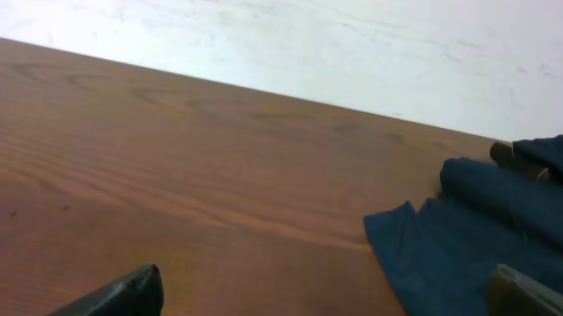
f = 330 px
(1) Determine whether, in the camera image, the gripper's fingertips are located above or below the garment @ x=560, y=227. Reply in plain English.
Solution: In the camera image, the gripper's fingertips are below the garment @ x=560, y=227.
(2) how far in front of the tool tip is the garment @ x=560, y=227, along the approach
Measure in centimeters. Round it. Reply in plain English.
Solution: Something like 19 centimetres.
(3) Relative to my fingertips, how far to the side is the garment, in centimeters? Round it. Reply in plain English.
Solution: 22 centimetres to the right to line up with the garment.
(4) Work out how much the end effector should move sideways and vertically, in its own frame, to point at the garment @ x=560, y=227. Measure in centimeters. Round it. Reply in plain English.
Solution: The sideways and vertical offset from the gripper's axis to the garment @ x=560, y=227 is 22 centimetres to the right and 11 centimetres down.
